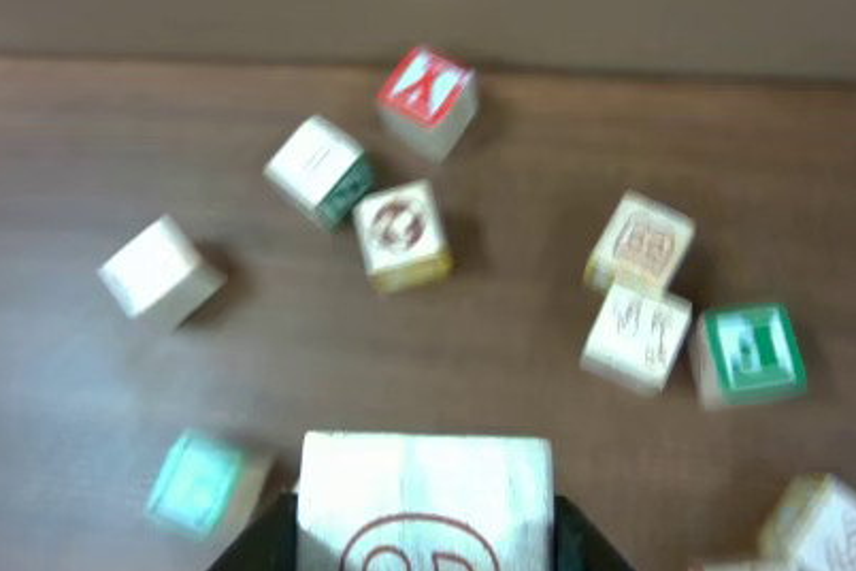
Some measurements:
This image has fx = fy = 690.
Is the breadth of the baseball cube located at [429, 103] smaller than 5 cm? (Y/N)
Y
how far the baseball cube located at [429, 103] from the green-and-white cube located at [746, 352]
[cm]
15.6 cm
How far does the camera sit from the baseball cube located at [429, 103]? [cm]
28.9 cm
